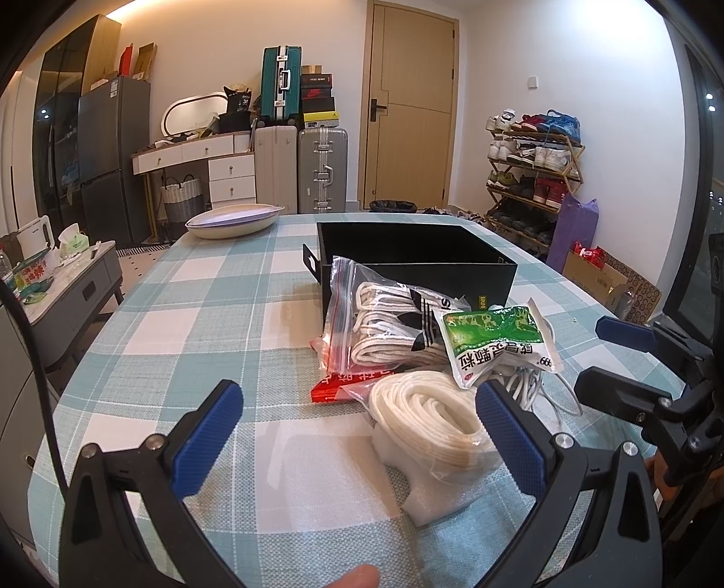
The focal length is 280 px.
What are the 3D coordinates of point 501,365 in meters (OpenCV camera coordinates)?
(0.092, 0.042, 0.162)

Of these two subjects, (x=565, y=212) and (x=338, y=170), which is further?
(x=338, y=170)

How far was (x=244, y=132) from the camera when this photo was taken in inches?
61.33

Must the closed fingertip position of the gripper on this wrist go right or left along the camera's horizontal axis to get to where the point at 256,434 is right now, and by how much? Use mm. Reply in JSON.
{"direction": "left", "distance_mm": 66}

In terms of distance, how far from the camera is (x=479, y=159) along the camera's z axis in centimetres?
208.3

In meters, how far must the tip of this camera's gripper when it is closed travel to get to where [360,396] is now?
0.03

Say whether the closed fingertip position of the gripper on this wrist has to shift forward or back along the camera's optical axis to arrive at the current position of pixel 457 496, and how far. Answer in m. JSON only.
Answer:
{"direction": "back", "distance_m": 0.029}

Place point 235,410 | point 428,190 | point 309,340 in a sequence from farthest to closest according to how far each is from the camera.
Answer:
1. point 428,190
2. point 309,340
3. point 235,410

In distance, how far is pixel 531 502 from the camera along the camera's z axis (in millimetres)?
110

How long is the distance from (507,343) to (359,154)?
2.47 meters

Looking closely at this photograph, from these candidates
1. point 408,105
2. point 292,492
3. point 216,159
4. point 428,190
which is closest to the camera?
point 292,492

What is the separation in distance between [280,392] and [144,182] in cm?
238.4

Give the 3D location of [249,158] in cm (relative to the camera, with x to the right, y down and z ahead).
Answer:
(-77.7, -99.4, 164.0)

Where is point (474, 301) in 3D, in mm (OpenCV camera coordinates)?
(103, 0, 238)

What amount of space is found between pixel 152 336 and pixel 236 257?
0.657ft

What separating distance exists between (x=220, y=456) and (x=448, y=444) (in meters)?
0.13

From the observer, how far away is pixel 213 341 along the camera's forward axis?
22.5cm

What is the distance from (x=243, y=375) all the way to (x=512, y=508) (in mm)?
209

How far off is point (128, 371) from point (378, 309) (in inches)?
8.83

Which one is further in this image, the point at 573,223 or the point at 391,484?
the point at 573,223

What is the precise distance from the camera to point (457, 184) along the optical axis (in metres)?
2.50

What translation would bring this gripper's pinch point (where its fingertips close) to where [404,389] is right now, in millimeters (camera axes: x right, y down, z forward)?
(24, 13, 13)

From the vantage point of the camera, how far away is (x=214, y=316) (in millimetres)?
258

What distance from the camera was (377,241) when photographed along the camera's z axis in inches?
12.37

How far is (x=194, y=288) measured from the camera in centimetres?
30.5

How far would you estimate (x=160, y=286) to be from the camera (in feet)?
0.99

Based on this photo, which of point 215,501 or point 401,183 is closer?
point 215,501
